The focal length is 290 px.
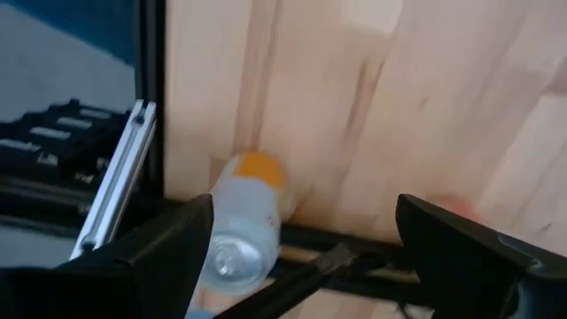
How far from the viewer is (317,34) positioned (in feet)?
0.791

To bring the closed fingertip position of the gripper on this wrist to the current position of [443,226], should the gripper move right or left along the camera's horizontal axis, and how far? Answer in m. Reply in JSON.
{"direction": "right", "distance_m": 0.040}

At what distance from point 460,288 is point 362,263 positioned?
0.243 meters

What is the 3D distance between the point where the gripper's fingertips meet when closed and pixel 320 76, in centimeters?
17.6

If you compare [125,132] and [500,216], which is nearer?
[125,132]

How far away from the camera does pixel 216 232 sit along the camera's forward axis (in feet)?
0.632

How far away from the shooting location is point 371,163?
0.290 metres

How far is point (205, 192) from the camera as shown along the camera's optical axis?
326 mm

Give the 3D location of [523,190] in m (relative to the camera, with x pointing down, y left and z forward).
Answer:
(0.031, -0.247, 0.287)

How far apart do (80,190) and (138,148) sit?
11.3cm

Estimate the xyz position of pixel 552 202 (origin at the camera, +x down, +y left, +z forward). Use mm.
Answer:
(44, -279, 290)

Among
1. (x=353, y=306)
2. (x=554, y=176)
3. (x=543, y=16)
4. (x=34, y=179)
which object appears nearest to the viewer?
(x=543, y=16)

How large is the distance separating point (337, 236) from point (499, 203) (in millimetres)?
170

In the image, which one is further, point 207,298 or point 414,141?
point 207,298

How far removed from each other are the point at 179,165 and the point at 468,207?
1.024 ft

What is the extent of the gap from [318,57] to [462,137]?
15.6 centimetres

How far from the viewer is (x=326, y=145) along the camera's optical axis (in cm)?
28.6

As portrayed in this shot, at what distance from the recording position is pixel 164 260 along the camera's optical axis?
6.9 centimetres

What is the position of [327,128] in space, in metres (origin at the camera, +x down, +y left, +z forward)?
(-0.030, -0.047, 0.278)

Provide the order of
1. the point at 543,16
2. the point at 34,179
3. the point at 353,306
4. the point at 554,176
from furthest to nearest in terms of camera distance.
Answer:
the point at 353,306
the point at 34,179
the point at 554,176
the point at 543,16

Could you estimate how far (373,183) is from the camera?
30.0 cm

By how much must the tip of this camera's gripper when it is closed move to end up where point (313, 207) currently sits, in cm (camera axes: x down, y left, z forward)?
(3.5, -2.8, 21.2)

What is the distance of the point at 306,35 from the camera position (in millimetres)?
242

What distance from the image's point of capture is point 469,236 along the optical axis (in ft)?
0.251

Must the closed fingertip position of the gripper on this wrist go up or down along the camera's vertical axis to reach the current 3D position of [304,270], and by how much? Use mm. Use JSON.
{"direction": "down", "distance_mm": 86}

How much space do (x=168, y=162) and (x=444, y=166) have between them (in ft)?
0.938
